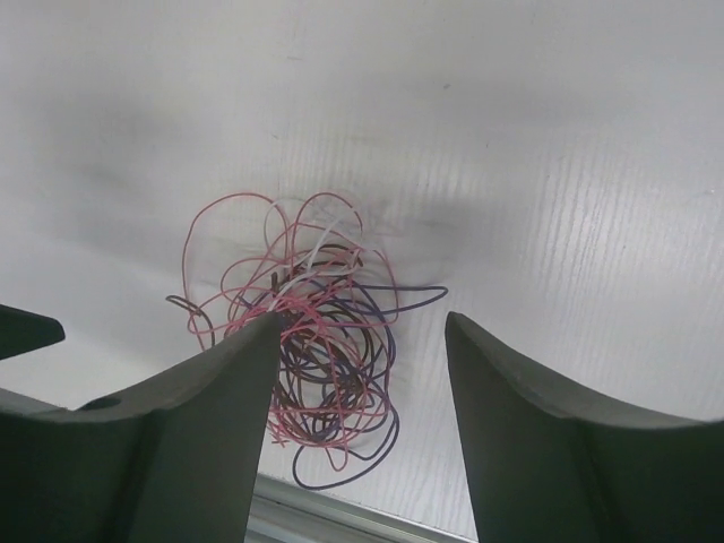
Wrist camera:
**whats closer to the camera the spot at pixel (563, 61) or the spot at pixel (188, 77)**
the spot at pixel (563, 61)

**Range to the spot at pixel (609, 172)?**
roughly 22.2 cm

**From the camera, how far is the spot at pixel (127, 369)?**
roughly 32.4 cm

**Compute the depth of the spot at pixel (688, 335) in camera coordinates.**
roughly 22.7 cm

**Compute the norm of the vector from the spot at pixel (688, 335) to the spot at pixel (609, 172).**
roughly 9.3 cm

**For this image, determine the depth of the spot at pixel (320, 500).**
roughly 30.4 cm

**Looking at this photo, what's the depth of the spot at pixel (100, 120)?**
roughly 29.2 cm

